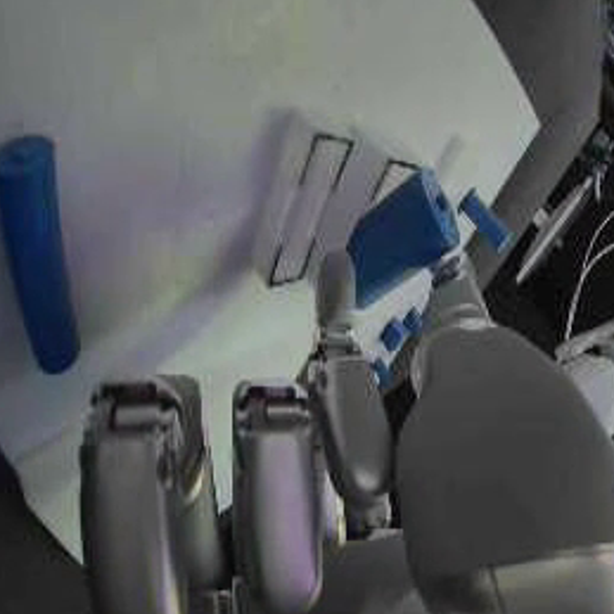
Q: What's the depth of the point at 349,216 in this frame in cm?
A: 13.4cm.
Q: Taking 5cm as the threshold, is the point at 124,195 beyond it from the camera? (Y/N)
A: Y.
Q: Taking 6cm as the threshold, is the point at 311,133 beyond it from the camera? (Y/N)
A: Y.
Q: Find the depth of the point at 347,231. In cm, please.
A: 13.9cm.
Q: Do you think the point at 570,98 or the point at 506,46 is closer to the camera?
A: The point at 506,46.
